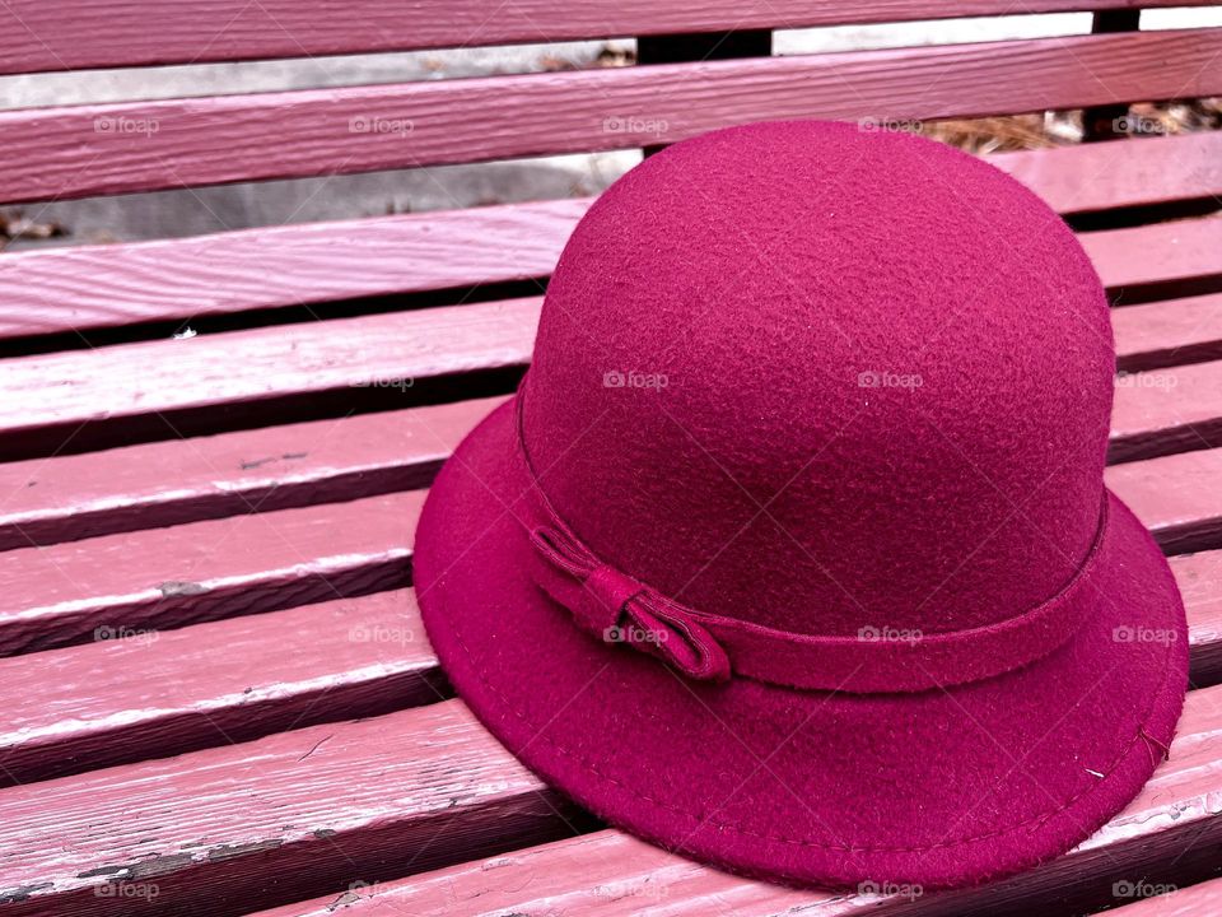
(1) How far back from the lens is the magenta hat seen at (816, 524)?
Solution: 49 centimetres.
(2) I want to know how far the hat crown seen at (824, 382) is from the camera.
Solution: 47 centimetres.
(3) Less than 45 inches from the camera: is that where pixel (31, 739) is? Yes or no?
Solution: Yes.
